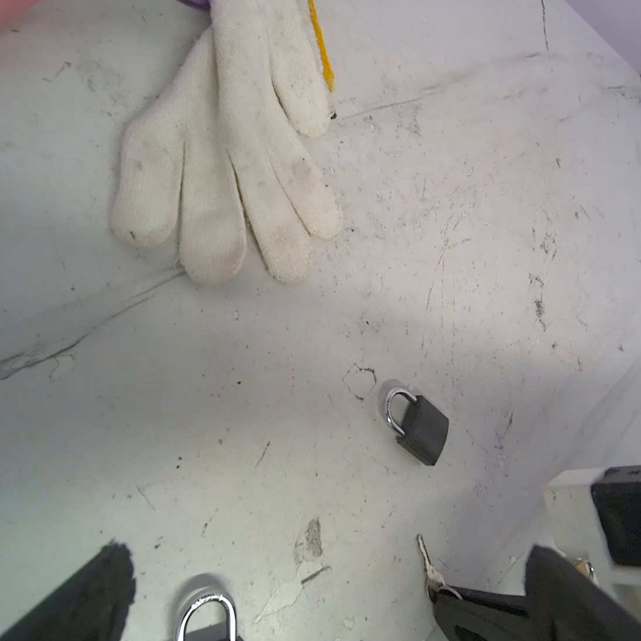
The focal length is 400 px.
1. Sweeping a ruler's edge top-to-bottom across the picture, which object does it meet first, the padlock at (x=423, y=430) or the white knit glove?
the white knit glove
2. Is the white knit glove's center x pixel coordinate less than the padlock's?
yes
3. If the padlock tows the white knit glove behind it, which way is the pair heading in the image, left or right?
right
